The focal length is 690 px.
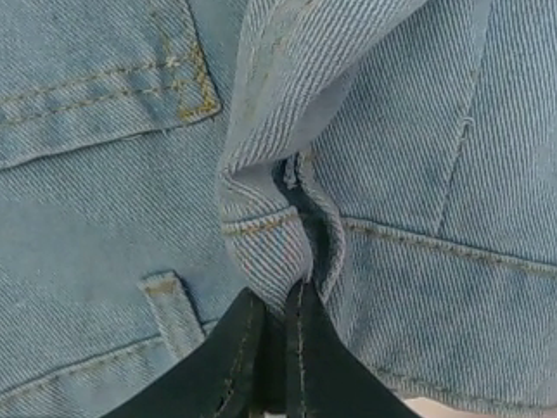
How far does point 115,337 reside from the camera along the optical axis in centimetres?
20.5

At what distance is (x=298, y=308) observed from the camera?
0.412 feet

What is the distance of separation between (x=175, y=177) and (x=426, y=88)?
0.239ft

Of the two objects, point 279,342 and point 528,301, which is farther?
point 528,301

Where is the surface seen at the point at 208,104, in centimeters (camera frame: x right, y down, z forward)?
(-1.9, -2.8, 18.6)

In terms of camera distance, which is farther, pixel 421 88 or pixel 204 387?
pixel 421 88

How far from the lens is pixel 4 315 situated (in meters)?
0.204

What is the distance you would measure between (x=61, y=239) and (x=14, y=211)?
1.5 centimetres

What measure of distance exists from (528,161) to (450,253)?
0.029m

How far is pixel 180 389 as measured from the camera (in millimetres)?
89

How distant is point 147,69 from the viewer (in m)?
0.184

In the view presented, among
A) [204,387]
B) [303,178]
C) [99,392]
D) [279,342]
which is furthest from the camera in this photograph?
[99,392]

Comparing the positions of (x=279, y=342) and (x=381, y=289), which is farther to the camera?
(x=381, y=289)

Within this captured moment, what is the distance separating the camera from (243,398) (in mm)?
87

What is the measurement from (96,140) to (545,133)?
0.117 m

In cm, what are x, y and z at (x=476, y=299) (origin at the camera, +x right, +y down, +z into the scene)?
(5.0, 2.3, 16.9)

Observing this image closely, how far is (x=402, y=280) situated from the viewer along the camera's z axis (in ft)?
0.562

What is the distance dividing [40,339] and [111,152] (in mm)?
62

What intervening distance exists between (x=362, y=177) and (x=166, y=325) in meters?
0.075

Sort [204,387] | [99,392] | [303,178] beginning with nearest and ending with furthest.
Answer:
[204,387], [303,178], [99,392]

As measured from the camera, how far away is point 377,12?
0.439 ft

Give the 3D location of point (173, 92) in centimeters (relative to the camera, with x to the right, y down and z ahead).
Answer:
(-2.8, -3.1, 18.5)

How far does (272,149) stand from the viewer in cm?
14.4
